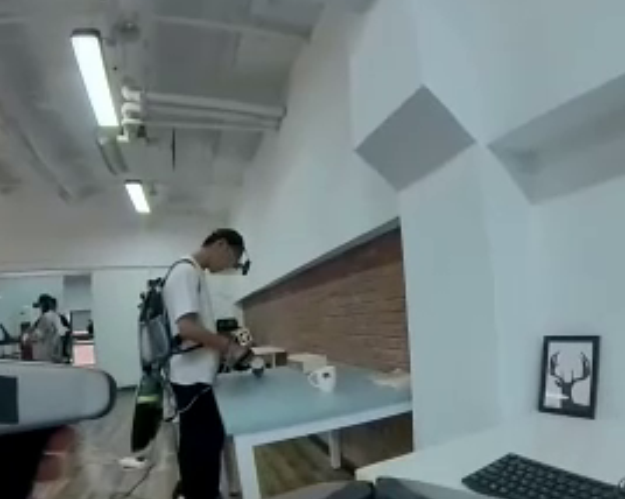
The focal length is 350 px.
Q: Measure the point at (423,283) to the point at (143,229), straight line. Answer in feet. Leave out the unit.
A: 17.8
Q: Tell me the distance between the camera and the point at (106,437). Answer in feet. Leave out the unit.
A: 9.9
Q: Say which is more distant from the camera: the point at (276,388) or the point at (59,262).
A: point at (59,262)
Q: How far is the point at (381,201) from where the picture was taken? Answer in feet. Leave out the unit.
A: 4.8
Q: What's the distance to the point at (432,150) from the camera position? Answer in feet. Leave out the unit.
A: 3.2
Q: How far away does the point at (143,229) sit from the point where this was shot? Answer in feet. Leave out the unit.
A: 18.2
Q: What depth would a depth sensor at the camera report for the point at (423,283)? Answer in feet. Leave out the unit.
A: 3.5
